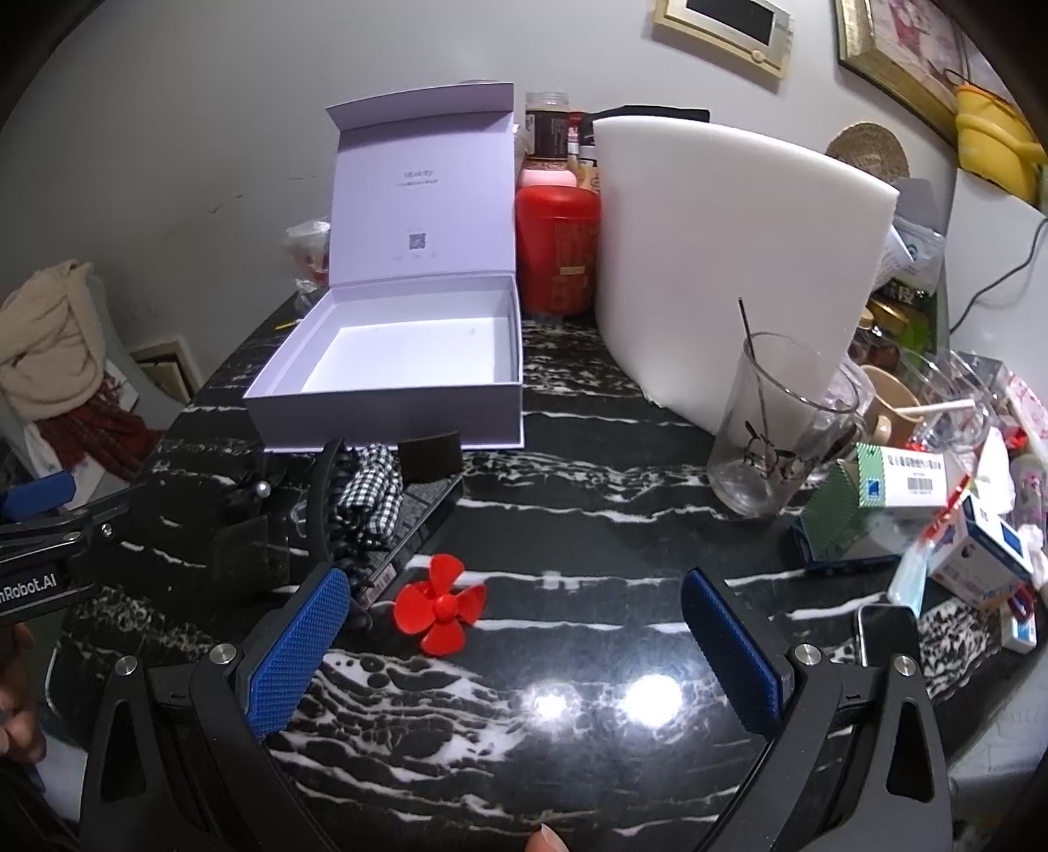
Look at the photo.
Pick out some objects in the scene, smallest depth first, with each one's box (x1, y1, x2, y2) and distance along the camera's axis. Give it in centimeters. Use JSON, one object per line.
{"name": "red fan blade", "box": [393, 583, 436, 635], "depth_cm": 18.1}
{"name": "clear glass cup", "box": [707, 332, 862, 518], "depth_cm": 18.5}
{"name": "red fan blade", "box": [421, 621, 466, 656], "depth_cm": 19.2}
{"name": "red fan blade", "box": [429, 554, 464, 597], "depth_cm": 19.5}
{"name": "red fan blade", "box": [457, 585, 486, 625], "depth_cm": 20.6}
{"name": "white foam sheet", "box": [595, 117, 897, 432], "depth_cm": 24.3}
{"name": "red plastic canister", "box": [515, 185, 601, 317], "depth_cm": 38.7}
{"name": "white foam sheet", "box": [302, 317, 511, 393], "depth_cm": 40.4}
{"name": "lavender gift box", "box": [244, 83, 523, 452], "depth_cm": 43.7}

